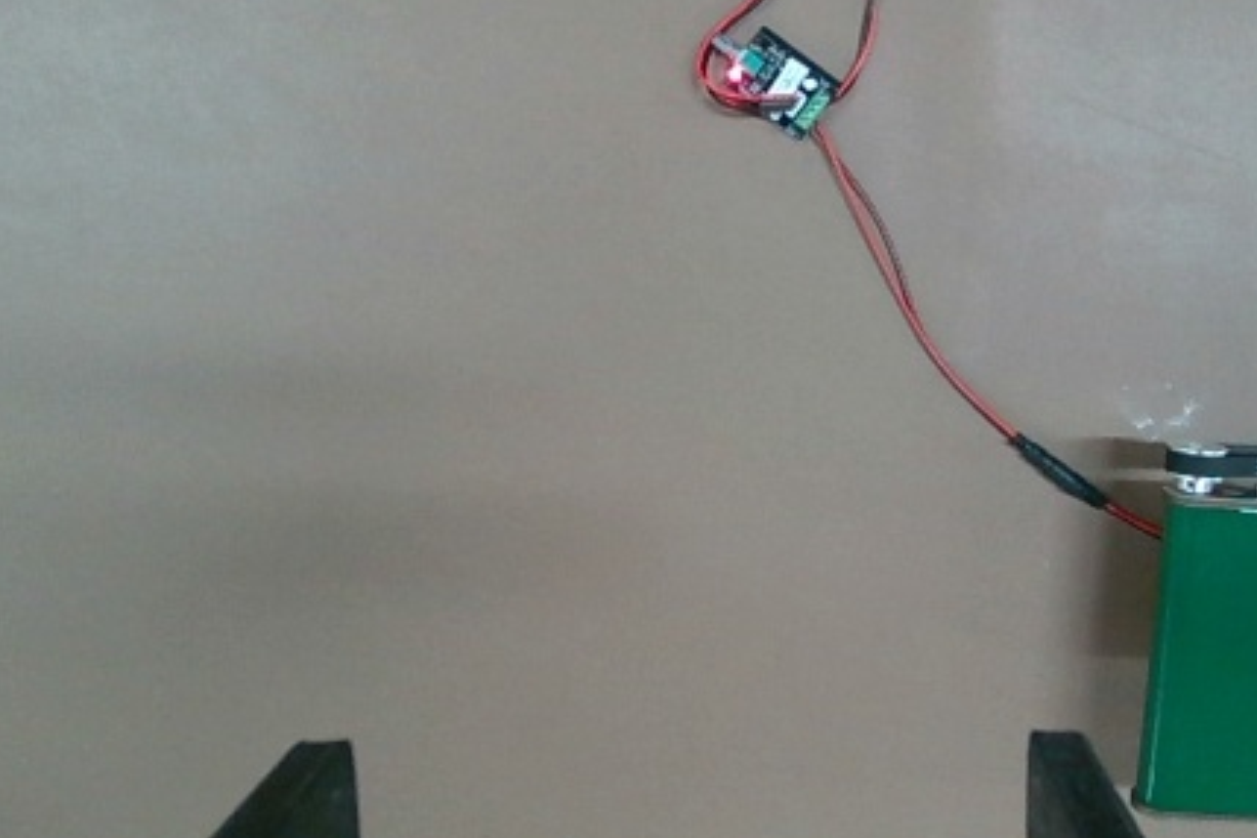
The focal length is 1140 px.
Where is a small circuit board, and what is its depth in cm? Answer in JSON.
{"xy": [772, 68], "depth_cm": 56.5}
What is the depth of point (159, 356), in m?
0.580
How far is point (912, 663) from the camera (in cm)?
60.4
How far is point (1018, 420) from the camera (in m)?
0.592
